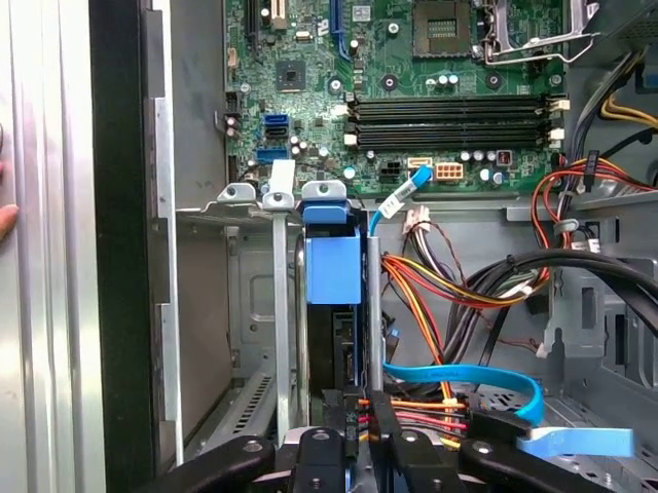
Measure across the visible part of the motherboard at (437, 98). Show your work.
Physical span ≈ 23.5 cm
Edge pixels: (226, 98), (558, 98)
Apparent span = 558 - 226 = 332 px
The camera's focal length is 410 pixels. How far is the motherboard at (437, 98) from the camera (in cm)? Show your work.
Depth = focal length * physical span / apparent span = 410 * 23.5 / 332 = 29.0 cm
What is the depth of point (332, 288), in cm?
16.0
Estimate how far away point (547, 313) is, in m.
0.309
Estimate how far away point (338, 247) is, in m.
0.159
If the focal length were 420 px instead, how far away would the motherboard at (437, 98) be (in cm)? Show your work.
Depth = focal length * physical span / apparent span = 420 * 23.5 / 332 = 29.7 cm
